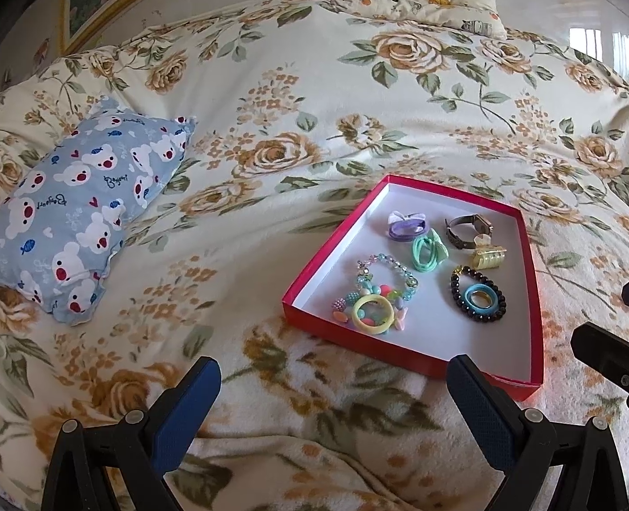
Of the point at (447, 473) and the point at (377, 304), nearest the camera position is the point at (447, 473).
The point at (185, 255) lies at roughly 37 cm from the camera.
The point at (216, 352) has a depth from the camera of 23 cm.
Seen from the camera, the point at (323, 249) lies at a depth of 27 cm.
